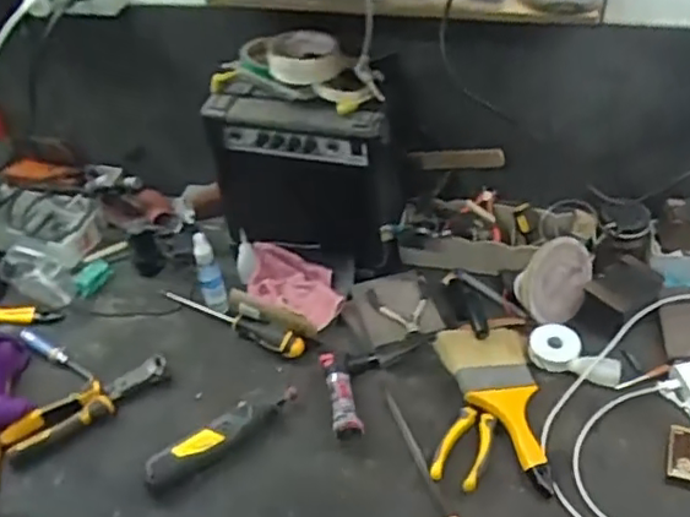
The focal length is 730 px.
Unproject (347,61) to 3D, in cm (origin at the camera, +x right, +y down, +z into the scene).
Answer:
(0.3, -25.4, 94.8)

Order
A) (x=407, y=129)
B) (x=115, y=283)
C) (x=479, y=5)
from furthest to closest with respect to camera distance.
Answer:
(x=115, y=283) → (x=407, y=129) → (x=479, y=5)

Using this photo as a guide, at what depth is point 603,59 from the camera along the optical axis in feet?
2.948

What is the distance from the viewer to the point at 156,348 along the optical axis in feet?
3.250

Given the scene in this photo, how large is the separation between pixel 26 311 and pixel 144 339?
6.94 inches

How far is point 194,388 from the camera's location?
36.85 inches

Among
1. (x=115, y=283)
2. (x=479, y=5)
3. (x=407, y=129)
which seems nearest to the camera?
(x=479, y=5)

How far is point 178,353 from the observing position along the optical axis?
3.196 ft

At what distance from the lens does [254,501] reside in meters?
0.811

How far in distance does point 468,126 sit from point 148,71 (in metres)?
0.443

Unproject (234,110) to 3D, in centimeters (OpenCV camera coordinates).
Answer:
(-14.2, -19.0, 94.4)

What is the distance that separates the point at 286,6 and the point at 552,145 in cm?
38.7

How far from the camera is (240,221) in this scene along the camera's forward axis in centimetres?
108.6

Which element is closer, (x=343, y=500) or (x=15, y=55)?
(x=343, y=500)

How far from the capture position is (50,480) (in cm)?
84.2

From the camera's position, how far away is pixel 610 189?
99.2cm

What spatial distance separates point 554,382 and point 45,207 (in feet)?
2.643

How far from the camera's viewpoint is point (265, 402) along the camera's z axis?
2.885 feet

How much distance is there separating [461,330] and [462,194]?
0.238 m

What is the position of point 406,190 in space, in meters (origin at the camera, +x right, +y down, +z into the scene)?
(0.090, -0.099, 1.066)

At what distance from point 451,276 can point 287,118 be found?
1.089 feet

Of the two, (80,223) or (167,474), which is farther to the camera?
(80,223)

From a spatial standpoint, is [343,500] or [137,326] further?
[137,326]
